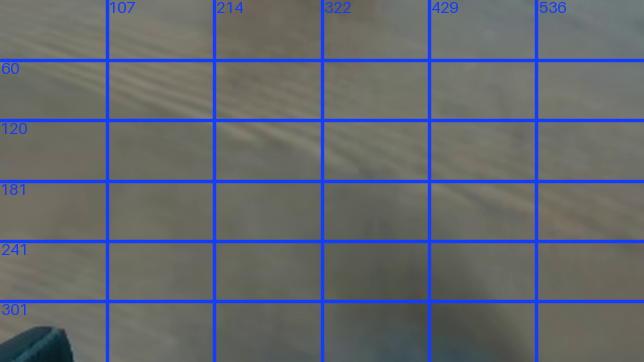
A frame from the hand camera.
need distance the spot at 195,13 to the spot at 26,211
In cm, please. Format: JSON {"estimate_cm": 19.0}
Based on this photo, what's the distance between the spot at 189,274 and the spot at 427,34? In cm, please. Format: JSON {"estimate_cm": 26.2}
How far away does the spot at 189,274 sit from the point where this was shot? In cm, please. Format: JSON {"estimate_cm": 33.4}
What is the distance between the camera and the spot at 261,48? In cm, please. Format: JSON {"estimate_cm": 44.6}
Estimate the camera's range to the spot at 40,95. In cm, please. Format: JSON {"estimate_cm": 39.4}
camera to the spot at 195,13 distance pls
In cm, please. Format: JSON {"estimate_cm": 46.0}
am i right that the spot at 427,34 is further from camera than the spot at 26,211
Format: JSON {"estimate": true}
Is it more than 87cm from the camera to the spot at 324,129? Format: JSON {"estimate": false}
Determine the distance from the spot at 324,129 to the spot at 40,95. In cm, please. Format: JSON {"estimate_cm": 17.3}
